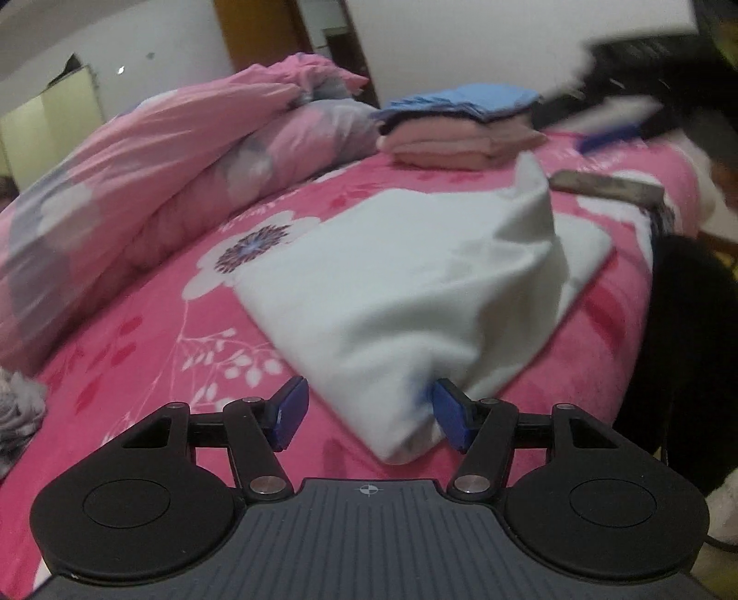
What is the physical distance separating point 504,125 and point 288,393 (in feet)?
1.824

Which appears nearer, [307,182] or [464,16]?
[307,182]

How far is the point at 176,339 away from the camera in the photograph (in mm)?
337

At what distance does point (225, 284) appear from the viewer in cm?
43.5

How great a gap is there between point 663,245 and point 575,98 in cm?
22.9

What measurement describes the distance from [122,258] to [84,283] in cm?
9.9

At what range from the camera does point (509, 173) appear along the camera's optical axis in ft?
1.528

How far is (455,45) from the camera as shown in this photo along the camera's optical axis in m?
1.285

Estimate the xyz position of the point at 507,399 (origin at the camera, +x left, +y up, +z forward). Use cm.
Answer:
(-7.2, -4.9, 16.8)

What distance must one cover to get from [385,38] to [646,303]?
205.0cm

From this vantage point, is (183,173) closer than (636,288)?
No

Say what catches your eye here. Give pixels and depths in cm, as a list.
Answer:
- pink floral bed [162,333]: 37.0 cm

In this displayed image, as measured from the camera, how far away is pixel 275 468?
0.068 metres

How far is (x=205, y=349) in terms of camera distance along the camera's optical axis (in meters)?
0.298

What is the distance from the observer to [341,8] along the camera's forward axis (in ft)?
5.299

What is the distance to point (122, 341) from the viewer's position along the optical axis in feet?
1.278

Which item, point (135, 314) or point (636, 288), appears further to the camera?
point (135, 314)

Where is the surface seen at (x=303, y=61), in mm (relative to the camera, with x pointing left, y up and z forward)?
(211, 766, 881)
